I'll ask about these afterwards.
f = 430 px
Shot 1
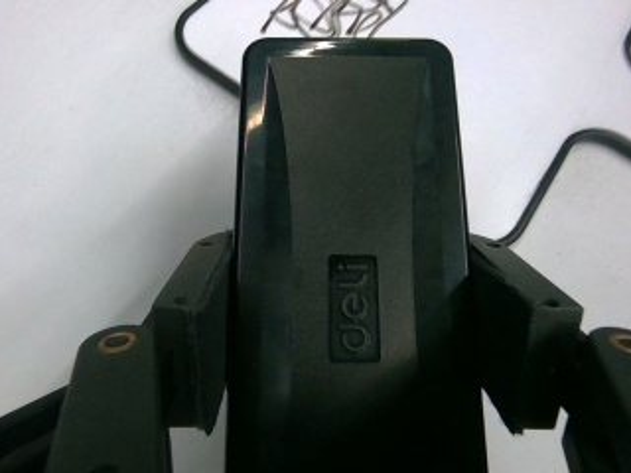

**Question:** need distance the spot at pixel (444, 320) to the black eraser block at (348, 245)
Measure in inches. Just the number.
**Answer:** 0.9

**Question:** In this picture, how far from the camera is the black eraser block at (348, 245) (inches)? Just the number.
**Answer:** 3.1

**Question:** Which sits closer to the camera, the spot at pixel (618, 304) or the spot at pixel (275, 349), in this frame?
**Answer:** spot at pixel (275, 349)

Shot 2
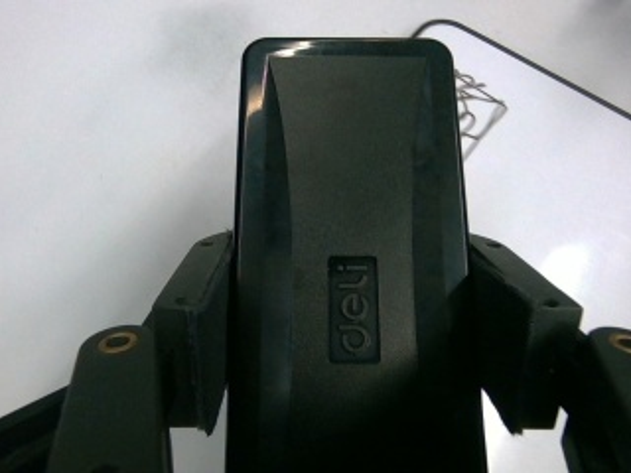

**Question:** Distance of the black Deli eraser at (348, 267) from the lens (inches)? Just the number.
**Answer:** 3.1

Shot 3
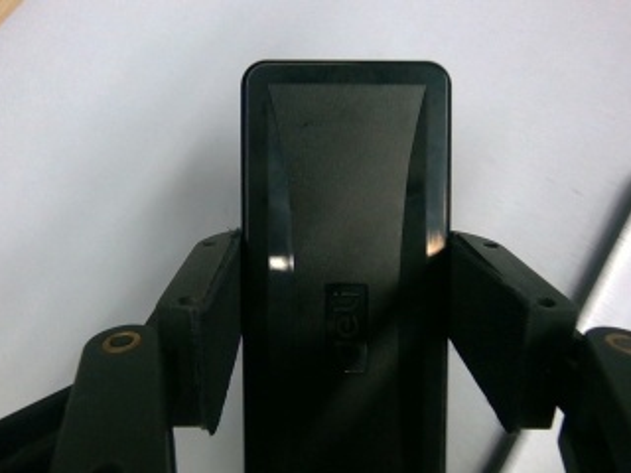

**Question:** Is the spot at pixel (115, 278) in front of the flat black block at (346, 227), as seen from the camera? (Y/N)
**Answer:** N.

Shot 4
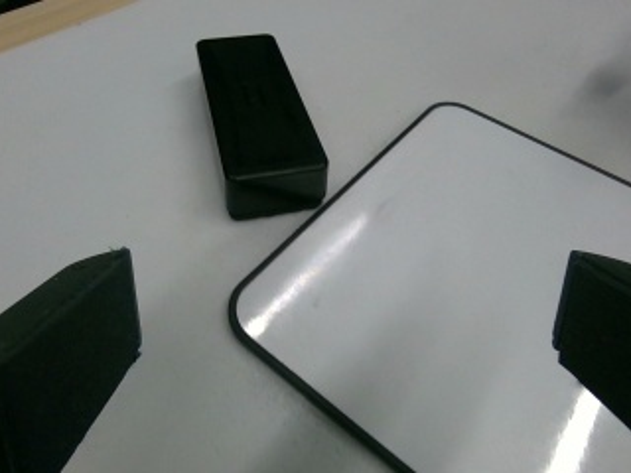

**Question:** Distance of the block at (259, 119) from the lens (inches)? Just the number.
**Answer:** 8.5

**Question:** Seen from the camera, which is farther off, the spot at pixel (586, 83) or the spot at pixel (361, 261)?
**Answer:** spot at pixel (586, 83)

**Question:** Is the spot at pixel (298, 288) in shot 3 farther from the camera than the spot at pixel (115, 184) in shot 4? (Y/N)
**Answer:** N.

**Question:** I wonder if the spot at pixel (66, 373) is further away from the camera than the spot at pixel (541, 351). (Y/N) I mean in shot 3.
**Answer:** Y.

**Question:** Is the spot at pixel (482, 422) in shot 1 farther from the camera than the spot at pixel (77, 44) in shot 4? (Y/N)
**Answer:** N.

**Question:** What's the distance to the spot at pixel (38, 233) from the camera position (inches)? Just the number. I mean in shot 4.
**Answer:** 7.8

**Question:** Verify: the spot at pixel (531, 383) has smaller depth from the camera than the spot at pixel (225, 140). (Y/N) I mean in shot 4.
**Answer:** Y.

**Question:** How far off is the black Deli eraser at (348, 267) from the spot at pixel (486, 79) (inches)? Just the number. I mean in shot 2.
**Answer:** 7.9

